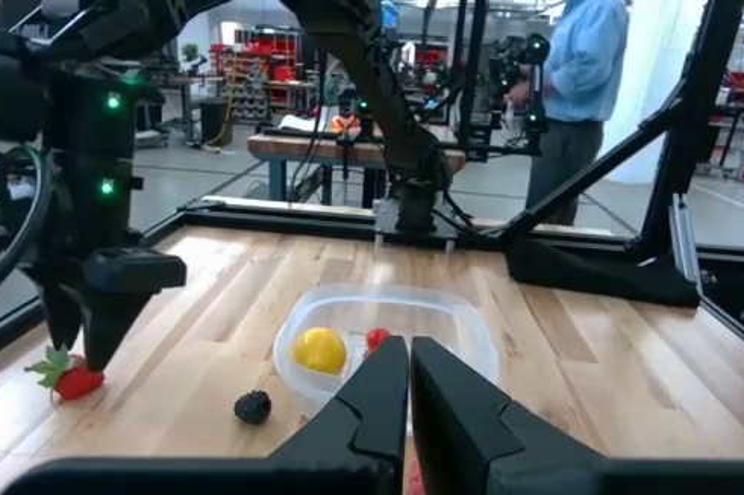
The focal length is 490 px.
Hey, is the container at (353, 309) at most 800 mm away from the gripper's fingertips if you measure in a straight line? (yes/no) yes
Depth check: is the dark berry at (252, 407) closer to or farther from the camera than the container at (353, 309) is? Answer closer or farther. closer
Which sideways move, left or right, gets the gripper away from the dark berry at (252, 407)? right
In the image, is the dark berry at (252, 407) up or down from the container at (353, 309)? down
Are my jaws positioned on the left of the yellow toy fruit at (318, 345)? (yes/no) no
